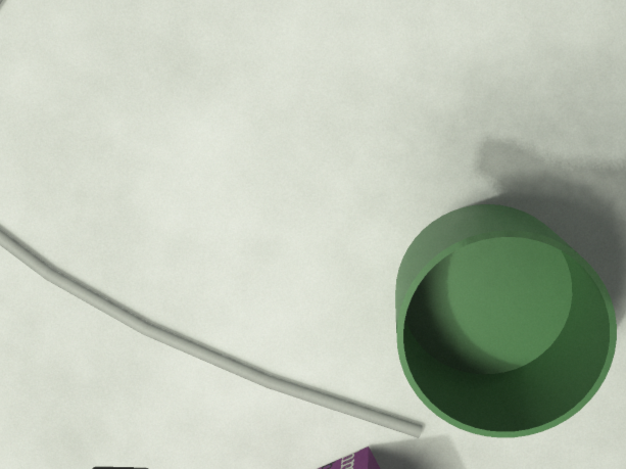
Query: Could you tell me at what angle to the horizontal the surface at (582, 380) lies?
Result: Approximately 90 deg
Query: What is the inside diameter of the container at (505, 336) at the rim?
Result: Approximately 7.1 cm
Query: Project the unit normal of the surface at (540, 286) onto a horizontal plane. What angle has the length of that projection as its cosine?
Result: Approximately 90 deg
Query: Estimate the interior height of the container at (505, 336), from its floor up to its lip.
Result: Approximately 5.3 cm
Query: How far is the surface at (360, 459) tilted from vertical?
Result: Approximately 0 deg
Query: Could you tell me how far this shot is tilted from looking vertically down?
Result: Approximately 13 deg
